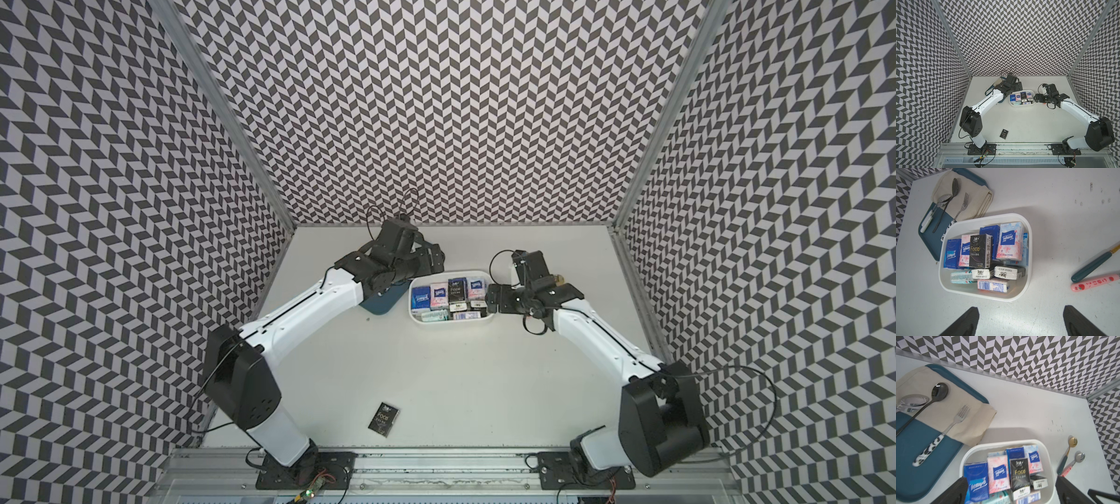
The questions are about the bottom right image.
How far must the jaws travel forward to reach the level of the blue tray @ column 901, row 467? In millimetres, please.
Estimated 89 millimetres.

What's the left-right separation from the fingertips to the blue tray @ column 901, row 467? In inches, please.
Maybe 9.4 inches to the left.

